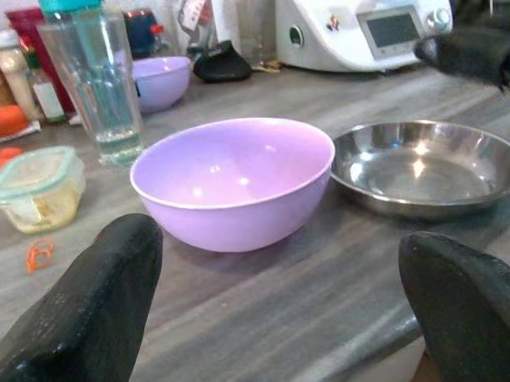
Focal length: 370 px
Prompt: From this vantage point, how far off is the bowl @ (232, 185)? Answer in a sentence.
Response: The estimated depth of the bowl @ (232, 185) from the camera is 315mm.

Prompt: Determine whether the bowl @ (232, 185) is narrower than 53mm. Yes or no?
Response: no

